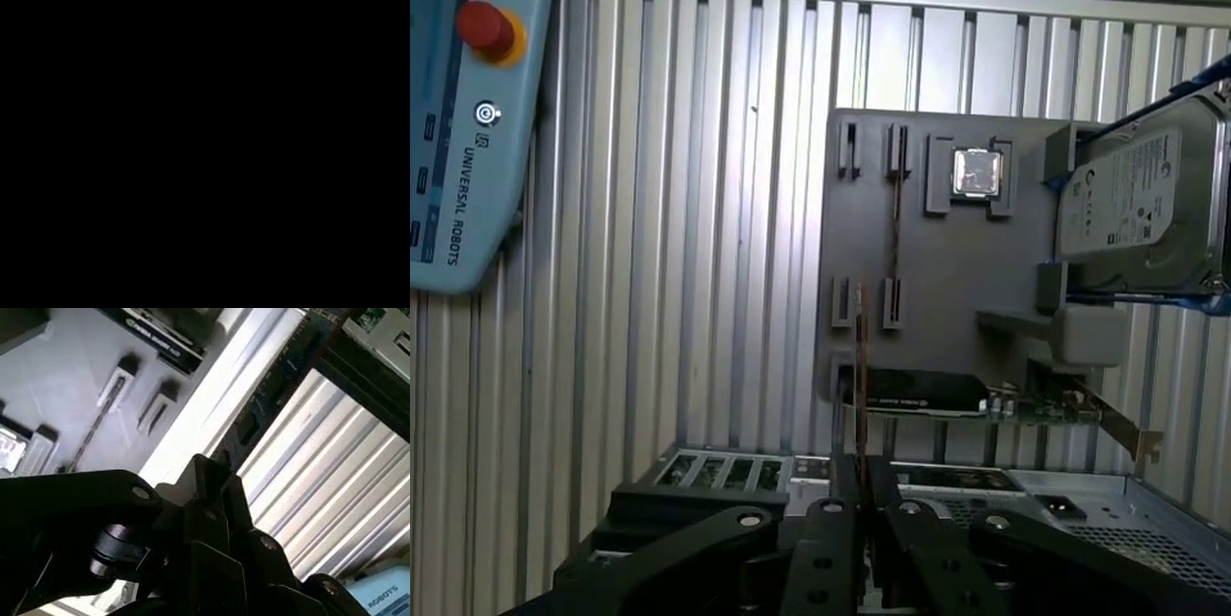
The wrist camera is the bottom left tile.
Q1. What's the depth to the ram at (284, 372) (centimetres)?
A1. Estimated at 15.2cm.

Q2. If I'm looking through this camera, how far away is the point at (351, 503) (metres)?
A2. 0.416m from the camera.

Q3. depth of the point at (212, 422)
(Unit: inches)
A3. 15.0in from the camera.

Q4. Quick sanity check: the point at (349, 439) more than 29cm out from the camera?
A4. Yes.

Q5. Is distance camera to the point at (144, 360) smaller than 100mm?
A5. No.

